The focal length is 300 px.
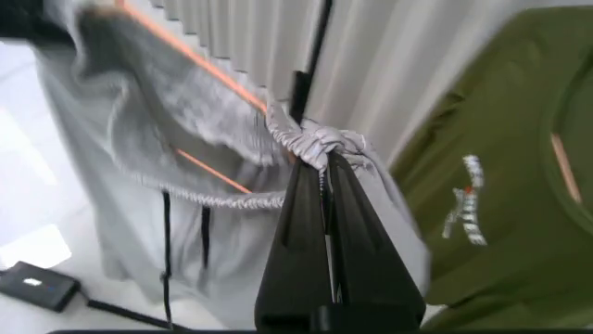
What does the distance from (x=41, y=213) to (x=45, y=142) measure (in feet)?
1.219

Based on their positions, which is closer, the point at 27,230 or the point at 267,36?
the point at 27,230

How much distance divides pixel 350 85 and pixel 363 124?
183 millimetres

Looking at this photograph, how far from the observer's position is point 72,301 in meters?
0.928

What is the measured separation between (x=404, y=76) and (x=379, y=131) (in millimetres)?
274

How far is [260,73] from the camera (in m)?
1.707

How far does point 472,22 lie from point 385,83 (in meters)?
0.358

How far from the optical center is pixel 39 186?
3.785 feet

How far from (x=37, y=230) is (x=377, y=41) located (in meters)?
1.436

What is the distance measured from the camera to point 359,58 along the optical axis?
123.1 cm

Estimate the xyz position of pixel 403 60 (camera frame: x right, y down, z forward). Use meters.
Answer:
(0.391, -0.378, 1.067)

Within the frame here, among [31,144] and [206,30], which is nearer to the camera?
[31,144]

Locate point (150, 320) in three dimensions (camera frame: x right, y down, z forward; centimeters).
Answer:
(-46.1, 49.4, 93.8)

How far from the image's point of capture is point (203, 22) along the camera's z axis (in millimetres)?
1789

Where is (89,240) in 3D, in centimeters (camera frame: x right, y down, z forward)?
(-74.2, 27.1, 106.1)

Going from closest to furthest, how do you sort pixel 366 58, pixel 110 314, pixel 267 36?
pixel 110 314 < pixel 366 58 < pixel 267 36

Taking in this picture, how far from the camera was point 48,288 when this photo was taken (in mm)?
902

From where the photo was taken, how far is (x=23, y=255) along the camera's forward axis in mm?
989

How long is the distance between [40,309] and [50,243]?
226mm

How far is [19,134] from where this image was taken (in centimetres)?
128.4

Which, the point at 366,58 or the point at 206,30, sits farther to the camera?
the point at 206,30

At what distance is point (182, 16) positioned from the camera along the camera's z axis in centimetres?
193.9

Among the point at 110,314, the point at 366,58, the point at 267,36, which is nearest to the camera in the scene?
the point at 110,314
